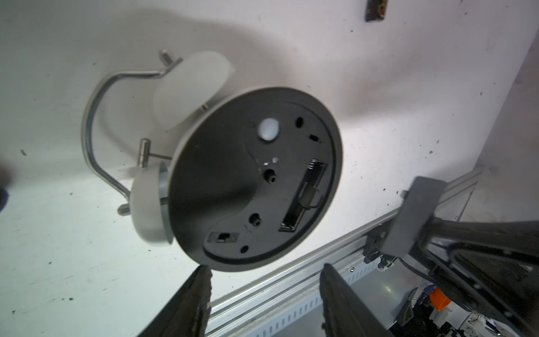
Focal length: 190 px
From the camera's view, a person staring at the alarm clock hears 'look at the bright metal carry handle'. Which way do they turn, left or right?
left
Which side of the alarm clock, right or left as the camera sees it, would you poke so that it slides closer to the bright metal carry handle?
right
